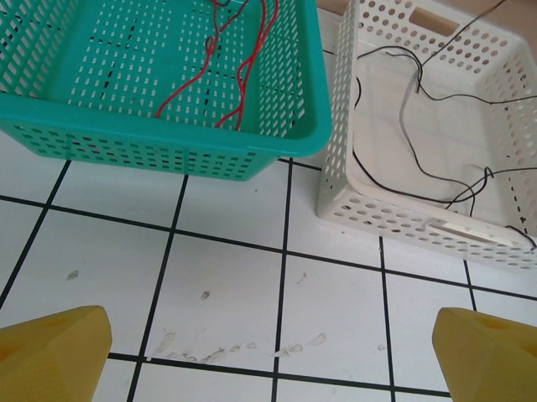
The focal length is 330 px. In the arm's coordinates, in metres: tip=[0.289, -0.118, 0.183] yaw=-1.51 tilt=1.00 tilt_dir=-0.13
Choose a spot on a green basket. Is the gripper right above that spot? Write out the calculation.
Green basket: at (169, 126)
Where the gripper would land: (200, 363)
Offset right in the picture ~ -0.044 m
Offset up in the picture ~ 0.123 m
Picture right, in the arm's axes = (cos(yaw), sin(yaw)) = (cos(-1.51), sin(-1.51)) = (0.061, -0.998)
Picture up, in the arm's axes = (-sin(yaw), cos(yaw)) = (0.998, 0.061)
Move = offset right * picture right + offset up * picture up = -0.044 * (0.061, -0.998) + 0.123 * (0.998, 0.061) = (0.120, 0.051) m
Goal = tip + move = (0.289, -0.118) + (0.120, 0.051) = (0.409, -0.067) m
Length of the move = sqrt(0.120**2 + 0.051**2) = 0.130 m
Lined up (within 0.02 m)? 0.130 >= 0.02, so no
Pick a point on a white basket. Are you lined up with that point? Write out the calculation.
White basket: at (369, 210)
Where the gripper would land: (200, 363)
Offset right in the picture ~ 0.125 m
Offset up in the picture ~ 0.119 m
Picture right, in the arm's axes = (cos(yaw), sin(yaw)) = (cos(-1.51), sin(-1.51)) = (0.061, -0.998)
Picture up, in the arm's axes = (-sin(yaw), cos(yaw)) = (0.998, 0.061)
Move = offset right * picture right + offset up * picture up = 0.125 * (0.061, -0.998) + 0.119 * (0.998, 0.061) = (0.126, -0.117) m
Goal = tip + move = (0.289, -0.118) + (0.126, -0.117) = (0.415, -0.235) m
Length of the move = sqrt(0.126**2 + (-0.117)**2) = 0.172 m
Lined up (within 0.02 m)? 0.172 >= 0.02, so no
